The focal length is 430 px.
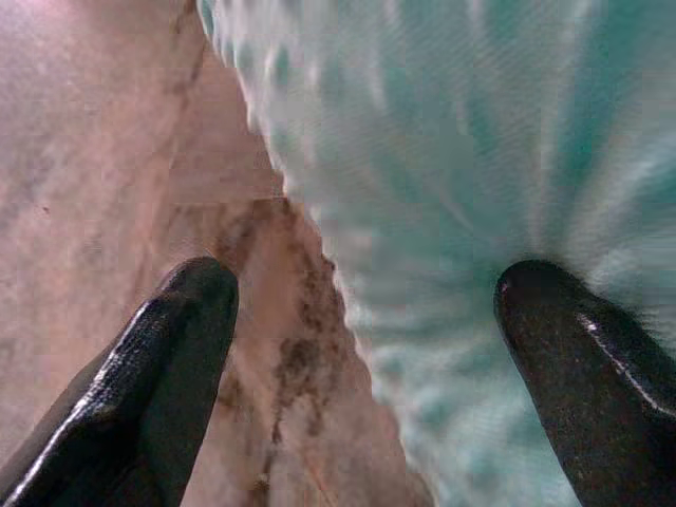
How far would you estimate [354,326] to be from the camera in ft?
0.540

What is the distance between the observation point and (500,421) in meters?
0.106

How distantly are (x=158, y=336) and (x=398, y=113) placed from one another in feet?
0.205

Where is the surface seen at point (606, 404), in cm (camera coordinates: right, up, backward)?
(3.9, -2.3, -6.4)

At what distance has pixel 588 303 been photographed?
7.3 cm

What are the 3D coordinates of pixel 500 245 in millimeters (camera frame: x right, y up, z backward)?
(35, 2, -94)

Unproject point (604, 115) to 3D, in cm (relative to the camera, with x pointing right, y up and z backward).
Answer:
(4.3, 2.3, -7.1)

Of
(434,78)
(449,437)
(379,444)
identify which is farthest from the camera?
(379,444)

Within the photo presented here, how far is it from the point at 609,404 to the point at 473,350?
48 millimetres

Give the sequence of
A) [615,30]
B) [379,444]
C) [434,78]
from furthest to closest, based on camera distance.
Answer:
1. [379,444]
2. [434,78]
3. [615,30]

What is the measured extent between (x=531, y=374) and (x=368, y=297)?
2.33 inches

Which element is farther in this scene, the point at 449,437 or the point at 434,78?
the point at 449,437

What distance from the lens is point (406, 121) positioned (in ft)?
0.299

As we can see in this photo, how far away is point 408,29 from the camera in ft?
0.261

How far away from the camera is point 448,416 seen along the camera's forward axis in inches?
4.75

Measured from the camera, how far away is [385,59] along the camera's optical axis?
3.07 inches

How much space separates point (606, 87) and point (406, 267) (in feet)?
0.202

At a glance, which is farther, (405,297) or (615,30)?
(405,297)

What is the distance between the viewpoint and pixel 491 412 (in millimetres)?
108

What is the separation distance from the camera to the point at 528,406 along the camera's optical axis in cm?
9.7

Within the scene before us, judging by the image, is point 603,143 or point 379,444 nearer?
point 603,143

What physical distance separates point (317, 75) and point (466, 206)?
4.4 cm

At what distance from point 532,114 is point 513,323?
0.135 ft
